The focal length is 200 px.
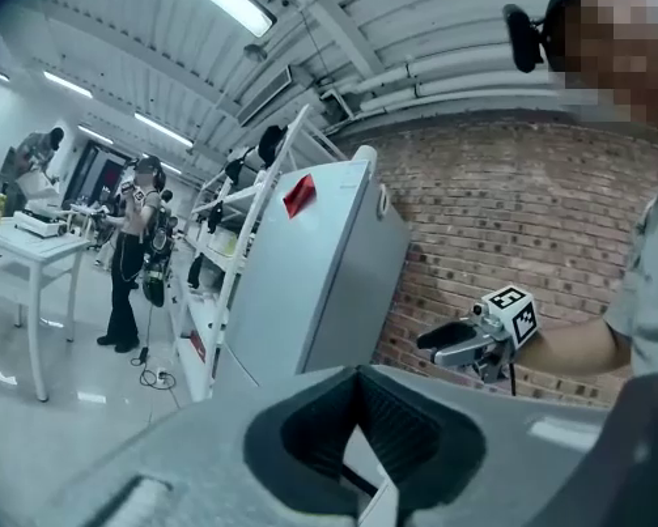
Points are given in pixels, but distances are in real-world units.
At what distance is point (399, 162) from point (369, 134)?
0.57 metres

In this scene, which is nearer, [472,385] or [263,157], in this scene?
[472,385]

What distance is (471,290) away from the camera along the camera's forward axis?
2.536 feet

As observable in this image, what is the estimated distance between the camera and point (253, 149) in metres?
1.48

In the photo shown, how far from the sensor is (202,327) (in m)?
1.08

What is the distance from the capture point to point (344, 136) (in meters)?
1.83

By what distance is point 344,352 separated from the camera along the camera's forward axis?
732 mm

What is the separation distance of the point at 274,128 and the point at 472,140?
1.19 metres

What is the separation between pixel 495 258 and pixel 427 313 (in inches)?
16.97

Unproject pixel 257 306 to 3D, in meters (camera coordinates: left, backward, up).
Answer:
(0.284, -0.755, -0.166)

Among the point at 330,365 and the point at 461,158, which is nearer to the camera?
the point at 330,365

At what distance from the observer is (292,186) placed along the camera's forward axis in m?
0.83

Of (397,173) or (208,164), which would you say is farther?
(208,164)

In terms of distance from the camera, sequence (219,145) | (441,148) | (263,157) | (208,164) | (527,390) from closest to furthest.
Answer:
(527,390) < (263,157) < (441,148) < (219,145) < (208,164)

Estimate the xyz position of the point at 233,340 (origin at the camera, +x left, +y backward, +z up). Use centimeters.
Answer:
(43.1, -81.6, -33.6)

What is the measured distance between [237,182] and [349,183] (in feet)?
4.09

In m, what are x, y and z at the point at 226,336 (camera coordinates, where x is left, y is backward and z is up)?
(0.487, -0.863, -0.337)

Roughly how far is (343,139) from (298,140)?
2.921 feet

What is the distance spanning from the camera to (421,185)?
110.8 centimetres

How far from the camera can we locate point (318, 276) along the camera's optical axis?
1.928 feet

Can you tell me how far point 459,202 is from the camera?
0.92 m

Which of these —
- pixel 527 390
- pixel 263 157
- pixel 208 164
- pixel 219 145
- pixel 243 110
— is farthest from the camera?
pixel 208 164

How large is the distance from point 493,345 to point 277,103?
251.1cm
